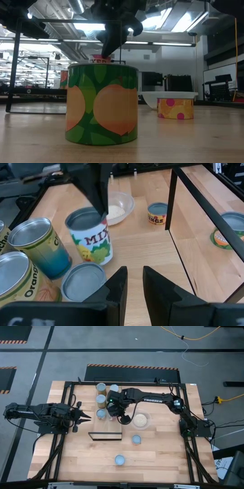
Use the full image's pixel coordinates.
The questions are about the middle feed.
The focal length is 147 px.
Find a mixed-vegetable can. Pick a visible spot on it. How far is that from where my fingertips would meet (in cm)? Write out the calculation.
Where the fingertips would meet: pixel (134, 271), depth ≈ 11.0 cm
Mixed-vegetable can: pixel (91, 240), depth ≈ 22.4 cm
Forward = object depth - fingertip depth = 22.4 - 11.0 = 11.4 cm
Right of the fingertips ≈ -5.4 cm
Down from the fingertips ≈ -2.7 cm
Total distance = √(forward² + right² + down²) = √(11.4² + (-5.4)² + (-2.7)²) = 12.9 cm
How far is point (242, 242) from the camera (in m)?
0.113
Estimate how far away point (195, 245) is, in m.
0.349
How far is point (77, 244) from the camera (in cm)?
23.2
